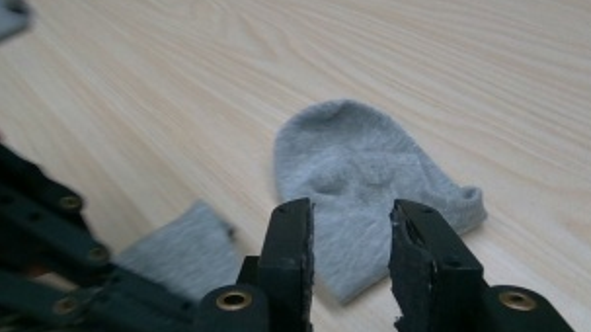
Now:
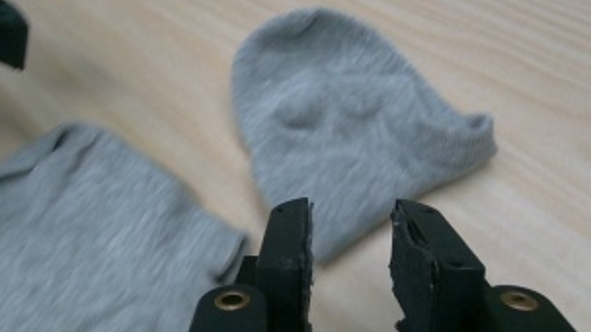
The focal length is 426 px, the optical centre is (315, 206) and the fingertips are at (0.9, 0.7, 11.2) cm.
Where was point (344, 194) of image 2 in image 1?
[363, 247]
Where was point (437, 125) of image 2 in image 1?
[438, 195]
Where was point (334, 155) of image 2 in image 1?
[355, 215]
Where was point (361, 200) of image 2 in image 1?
[377, 252]
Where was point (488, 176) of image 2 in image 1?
[480, 237]
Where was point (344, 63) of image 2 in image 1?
[364, 142]
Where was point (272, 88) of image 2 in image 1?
[306, 160]
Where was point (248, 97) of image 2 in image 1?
[287, 166]
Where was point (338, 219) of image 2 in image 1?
[358, 267]
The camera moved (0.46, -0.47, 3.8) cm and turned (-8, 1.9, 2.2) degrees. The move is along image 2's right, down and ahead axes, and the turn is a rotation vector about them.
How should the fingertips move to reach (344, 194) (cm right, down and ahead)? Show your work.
Match in image 1: (363, 247)
Lens distortion: small
With the camera's turn undone = (363, 247) rotated by (8, -1.9, -2.2) degrees = (349, 186)
Parallax in y = 186 - 194 = -8 px, too small to triangulate
Depth by eye ≈ 14.5 cm
Right of the camera = (x - centre x) * depth / focal length = (344 - 315) * 14.5 / 426 = 1.0 cm
Down from the camera = (y - centre y) * depth / focal length = (194 - 206) * 14.5 / 426 = -0.4 cm
From the fingertips = (right, down, depth) - fingertips = (1.0, -0.4, 14.5) - (0.9, 0.7, 11.2) = (0.1, -1.1, 3.3) cm
Would closing now pinch that exact spot? no
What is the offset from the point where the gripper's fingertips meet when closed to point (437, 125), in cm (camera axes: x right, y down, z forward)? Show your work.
Match in image 1: (438, 195)
Lens distortion: small
With the camera's turn undone = (438, 195) rotated by (8, -1.9, -2.2) degrees = (423, 131)
Parallax in x = 423 - 437 = -14 px
Pixels from centre = 423 - 315 = 108 px
Depth = (focal length * move right - pixels from centre * move ahead) / parallax = (426 * 0.46 - 108 * 3.8) / (-14) = (195.96 - 410.4) / (-14) = -214.44 / (-14) = 15.3 cm
Right of the camera = (x - centre x) * depth / focal length = (437 - 315) * 15.3 / 426 = 4.4 cm
Down from the camera = (y - centre y) * depth / focal length = (125 - 206) * 15.3 / 426 = -2.9 cm
From the fingertips = (right, down, depth) - fingertips = (4.4, -2.9, 15.3) - (0.9, 0.7, 11.2) = (3.5, -3.6, 4.1) cm
Would closing now pinch that exact spot? no
